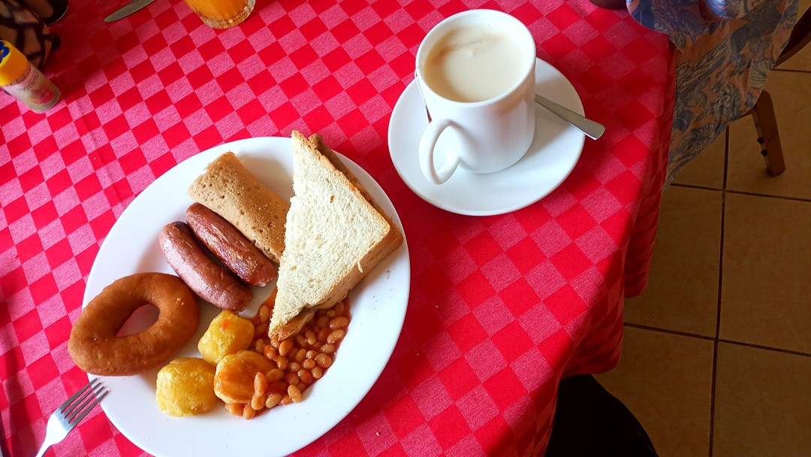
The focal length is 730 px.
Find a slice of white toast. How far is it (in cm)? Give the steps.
Pixel: (325, 237)
Endpoints: (294, 333), (338, 159)
Size in pixels = √((338 − 294)² + (333 − 159)²) = 179 px
True size ≈ 13.3 cm
Depth = focal length × true size / size in pixels = 730 × 13.3 / 179 = 54.2 cm
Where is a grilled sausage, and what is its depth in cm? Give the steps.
Pixel: (201, 268)
Endpoints: (161, 231), (242, 308)
Size in pixels = √((242 − 161)² + (308 − 231)²) = 112 px
True size ≈ 8.5 cm
Depth = focal length × true size / size in pixels = 730 × 8.5 / 112 = 55.4 cm
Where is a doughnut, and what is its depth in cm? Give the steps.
Pixel: (142, 344)
Endpoints: (72, 357), (194, 294)
Size in pixels = √((194 − 72)² + (357 − 294)²) = 137 px
True size ≈ 10.0 cm
Depth = focal length × true size / size in pixels = 730 × 10.0 / 137 = 53.3 cm
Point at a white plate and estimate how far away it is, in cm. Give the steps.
Pixel: (500, 183)
Endpoints: (395, 167), (583, 140)
Size in pixels = √((583 − 395)² + (167 − 140)²) = 190 px
True size ≈ 14.0 cm
Depth = focal length × true size / size in pixels = 730 × 14.0 / 190 = 53.8 cm
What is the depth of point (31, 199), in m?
0.650
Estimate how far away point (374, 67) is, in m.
0.630
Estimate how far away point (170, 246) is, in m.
0.556
